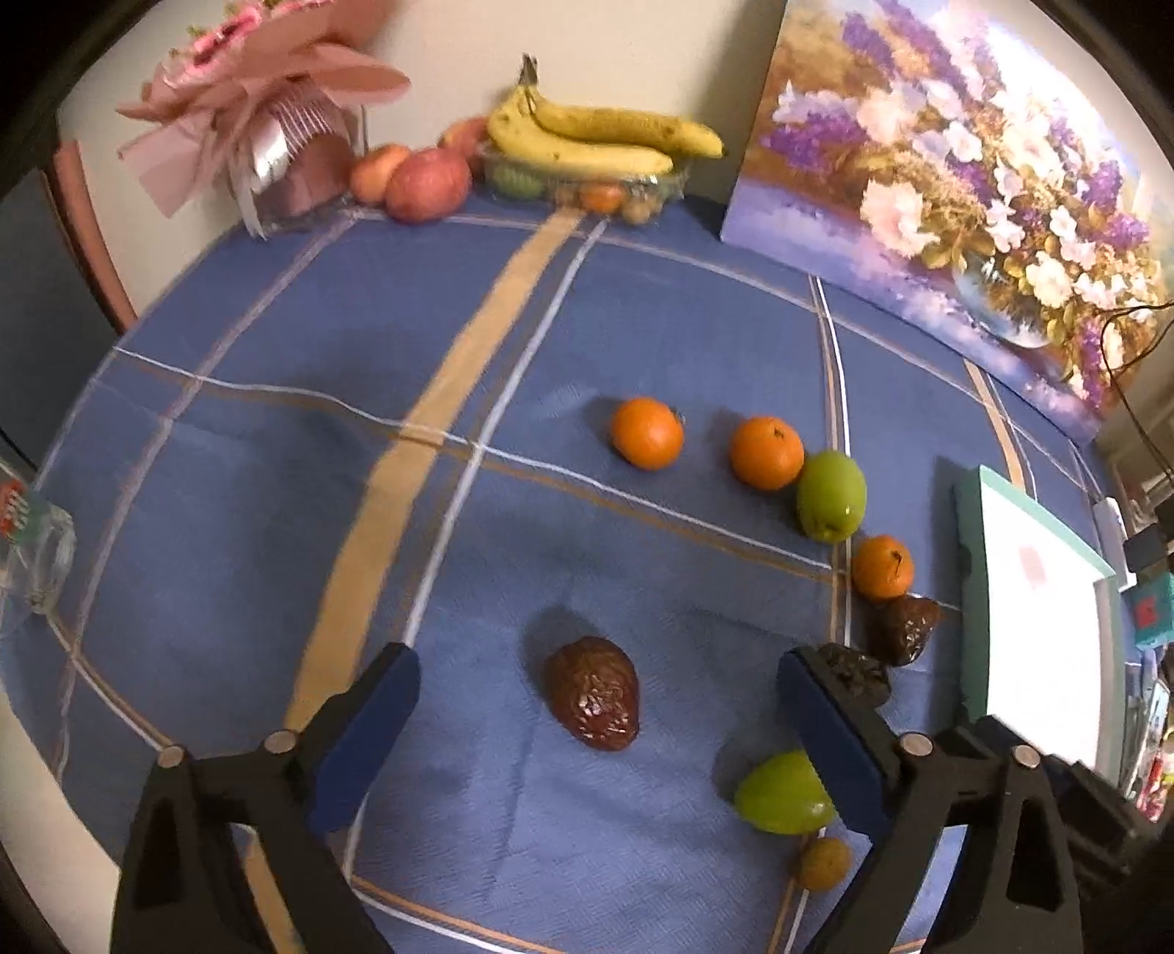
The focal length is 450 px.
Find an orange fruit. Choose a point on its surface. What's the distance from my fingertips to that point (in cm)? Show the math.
Where the fingertips would meet: at (592, 632), depth ≈ 13.1 cm
Orange fruit: at (646, 428), depth ≈ 19.6 cm
Ahead = object depth - fingertip depth = 19.6 - 13.1 = 6.5 cm
Right of the fingertips ≈ 2.4 cm
Down from the fingertips ≈ -7.3 cm
Distance = √(ahead² + right² + down²) = √(6.5² + 2.4² + (-7.3)²) = 10.1 cm
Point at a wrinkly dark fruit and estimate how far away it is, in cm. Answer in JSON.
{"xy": [593, 687], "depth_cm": 14.7}
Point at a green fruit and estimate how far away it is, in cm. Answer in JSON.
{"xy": [833, 492], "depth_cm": 19.2}
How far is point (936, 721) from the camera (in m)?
0.17
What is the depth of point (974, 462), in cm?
25.6
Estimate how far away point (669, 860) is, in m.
0.14
